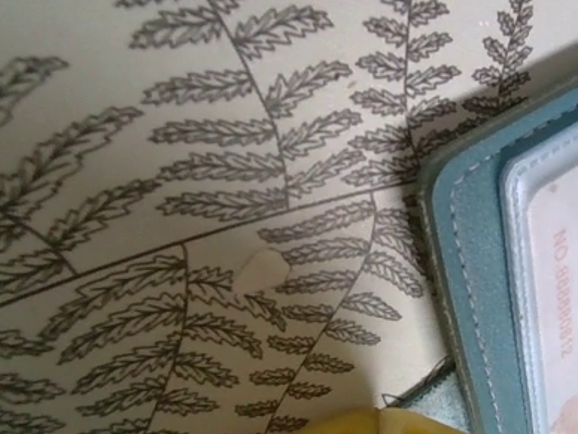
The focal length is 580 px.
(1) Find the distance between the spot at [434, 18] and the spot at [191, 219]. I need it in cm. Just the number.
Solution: 3.8
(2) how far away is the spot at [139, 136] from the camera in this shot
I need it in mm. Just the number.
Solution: 62
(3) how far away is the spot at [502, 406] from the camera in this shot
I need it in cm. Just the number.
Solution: 9.6
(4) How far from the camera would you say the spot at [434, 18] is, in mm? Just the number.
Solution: 71
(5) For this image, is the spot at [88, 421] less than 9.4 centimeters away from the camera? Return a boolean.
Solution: True
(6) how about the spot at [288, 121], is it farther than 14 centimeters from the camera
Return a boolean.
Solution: False
